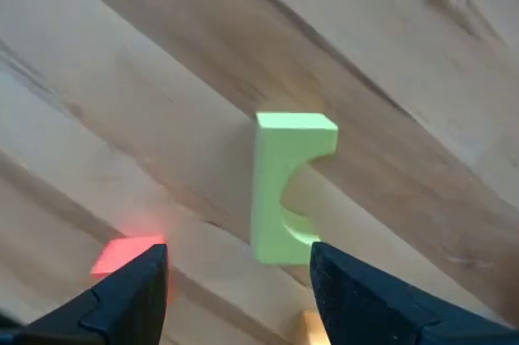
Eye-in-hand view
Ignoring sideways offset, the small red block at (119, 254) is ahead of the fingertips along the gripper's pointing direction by 2.2 inches.
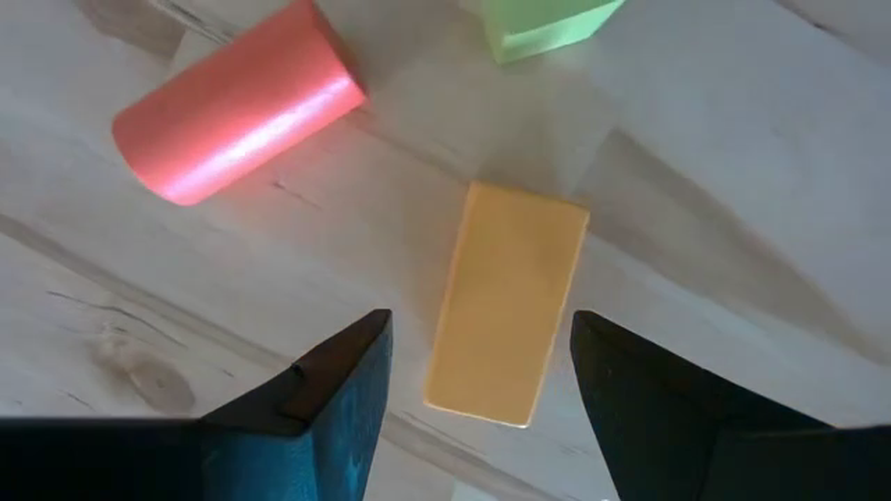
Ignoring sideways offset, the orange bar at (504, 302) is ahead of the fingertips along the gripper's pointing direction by 0.3 inches.
